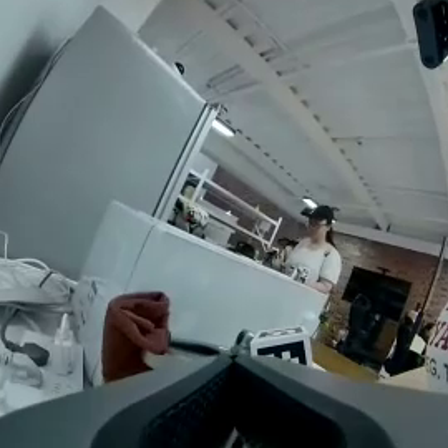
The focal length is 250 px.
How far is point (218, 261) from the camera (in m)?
0.349
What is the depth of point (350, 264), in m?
4.614
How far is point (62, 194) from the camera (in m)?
0.628
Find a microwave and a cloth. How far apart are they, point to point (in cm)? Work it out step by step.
Microwave: pixel (178, 284), depth ≈ 31.8 cm
Cloth: pixel (131, 331), depth ≈ 23.2 cm
Gap in the image plane ≈ 4.5 cm
Depth gap = 31.8 - 23.2 = 8.6 cm
Straight-line distance = √(gap in the image plane² + depth gap²) = √(4.5² + 8.6²) = 9.7 cm
